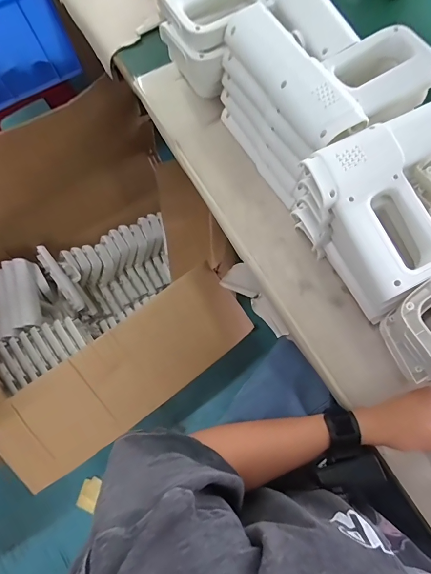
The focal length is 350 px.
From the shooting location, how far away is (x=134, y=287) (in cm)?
123.9

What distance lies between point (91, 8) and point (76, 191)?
533mm

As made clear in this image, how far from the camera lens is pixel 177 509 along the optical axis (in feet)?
0.60

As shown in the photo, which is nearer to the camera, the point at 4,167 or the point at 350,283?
the point at 350,283

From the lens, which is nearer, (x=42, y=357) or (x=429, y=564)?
(x=429, y=564)

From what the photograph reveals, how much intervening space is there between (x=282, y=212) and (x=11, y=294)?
2.817ft

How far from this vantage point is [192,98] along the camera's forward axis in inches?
23.36

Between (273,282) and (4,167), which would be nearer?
(273,282)

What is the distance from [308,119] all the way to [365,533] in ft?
1.34

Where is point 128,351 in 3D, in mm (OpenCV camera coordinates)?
(-204, 157, 831)

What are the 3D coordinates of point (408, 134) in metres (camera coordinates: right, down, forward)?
(0.214, -0.166, 0.388)

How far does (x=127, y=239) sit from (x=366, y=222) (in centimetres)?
92.3

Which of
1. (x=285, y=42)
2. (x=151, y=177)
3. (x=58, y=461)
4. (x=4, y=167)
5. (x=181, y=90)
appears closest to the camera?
(x=285, y=42)

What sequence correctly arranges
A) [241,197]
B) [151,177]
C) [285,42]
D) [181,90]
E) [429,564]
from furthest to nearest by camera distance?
[151,177]
[181,90]
[241,197]
[285,42]
[429,564]

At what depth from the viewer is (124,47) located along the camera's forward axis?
0.63m

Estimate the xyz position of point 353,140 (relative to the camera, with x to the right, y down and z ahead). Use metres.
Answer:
(0.149, -0.156, 0.381)

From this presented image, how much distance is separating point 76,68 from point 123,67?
0.43 m

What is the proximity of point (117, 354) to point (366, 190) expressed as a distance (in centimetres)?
64.6

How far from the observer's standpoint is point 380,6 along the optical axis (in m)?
0.70

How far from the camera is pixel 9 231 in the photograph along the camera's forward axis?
102.9cm

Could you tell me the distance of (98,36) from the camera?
639mm

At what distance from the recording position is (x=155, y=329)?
0.86m

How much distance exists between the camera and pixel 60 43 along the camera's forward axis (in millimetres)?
892
